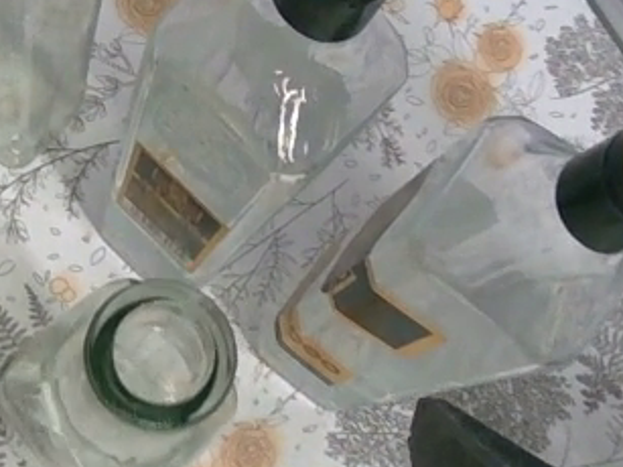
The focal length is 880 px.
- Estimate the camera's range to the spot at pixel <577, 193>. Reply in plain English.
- The depth at the spot at pixel <577, 193> is 23.5 cm.
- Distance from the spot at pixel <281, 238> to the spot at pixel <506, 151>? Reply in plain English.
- The direct distance between the spot at pixel <506, 151> and the spot at pixel <281, 238> works out to 20.5 cm.
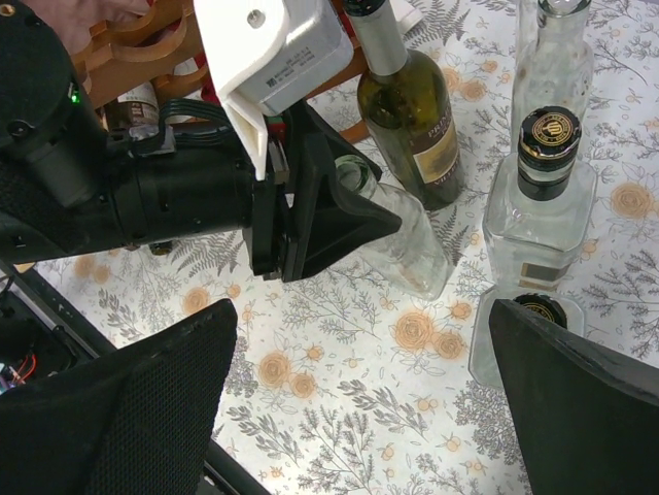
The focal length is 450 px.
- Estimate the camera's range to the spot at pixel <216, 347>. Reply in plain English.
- The depth at the spot at pixel <216, 347> is 13.2 cm.
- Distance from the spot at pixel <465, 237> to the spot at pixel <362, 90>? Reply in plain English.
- The direct distance between the spot at pixel <362, 90> and the spot at pixel <465, 237> works out to 21.8 cm.
